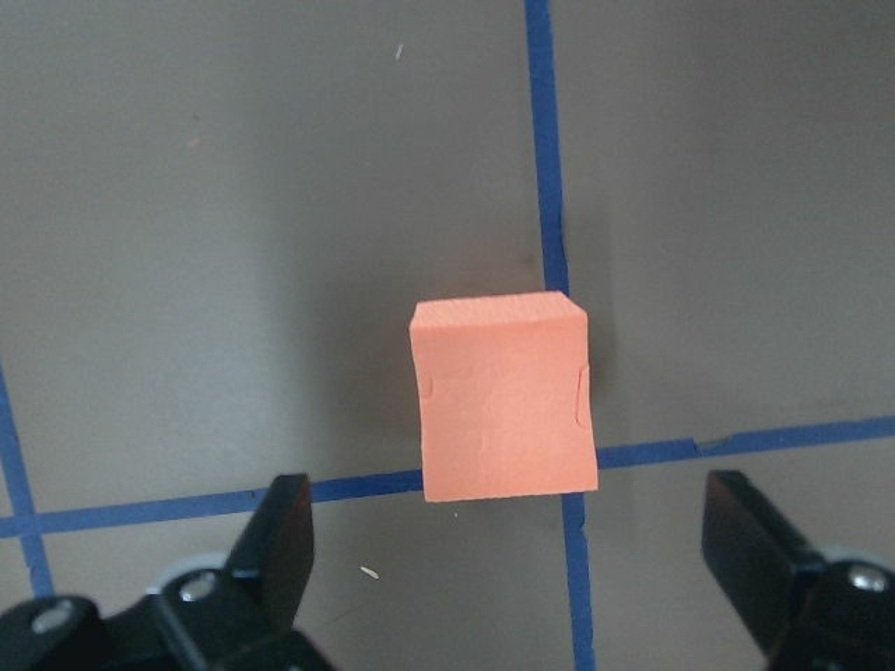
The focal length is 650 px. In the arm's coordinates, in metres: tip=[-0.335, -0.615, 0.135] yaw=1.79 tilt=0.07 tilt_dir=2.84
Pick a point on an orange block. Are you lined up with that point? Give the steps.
Orange block: pixel (498, 359)
Spot straight below the gripper: (489, 414)
Offset right in the image ≈ 0.003 m
Offset up in the image ≈ 0.020 m
Image right, in the arm's axes = (cos(yaw), sin(yaw)) = (cos(1.79), sin(1.79)) = (-0.217, 0.976)
Image up, in the arm's axes = (-sin(yaw), cos(yaw)) = (-0.976, -0.217)
Move = offset right · image right + offset up · image up = 0.003 · (-0.217, 0.976) + 0.020 · (-0.976, -0.217) = (-0.020, -0.001) m
New position = tip + move = (-0.335, -0.615) + (-0.020, -0.001) = (-0.355, -0.616) m
Length of the move = √((-0.020)² + (-0.001)²) = 0.02002 m
Lined up (within 0.02 m)? 0.02002 ≥ 0.02, so no
